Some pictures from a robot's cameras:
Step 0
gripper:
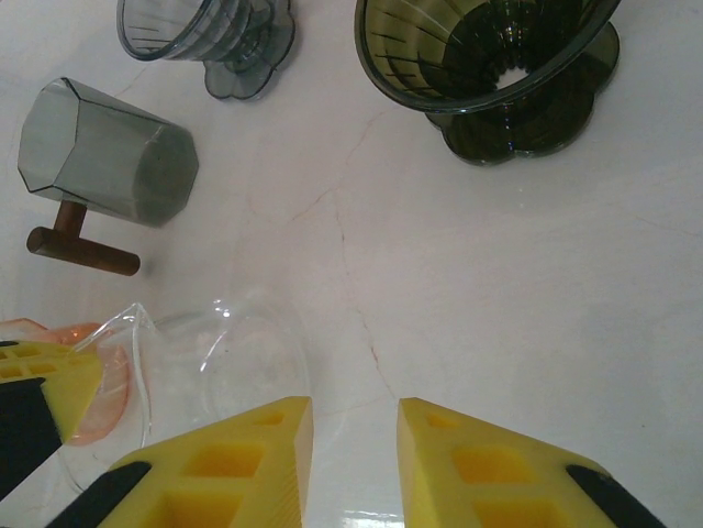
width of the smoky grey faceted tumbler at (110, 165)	0.082 m
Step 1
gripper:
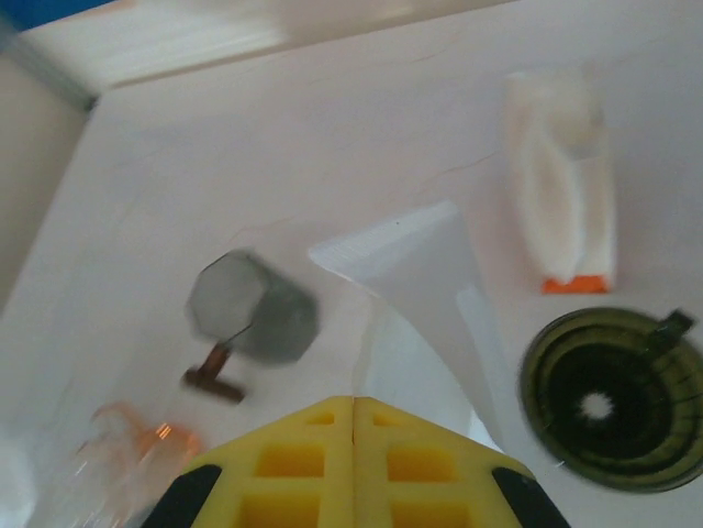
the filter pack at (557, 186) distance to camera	0.302 m
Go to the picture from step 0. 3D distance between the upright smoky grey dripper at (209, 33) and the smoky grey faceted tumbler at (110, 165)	0.113 m
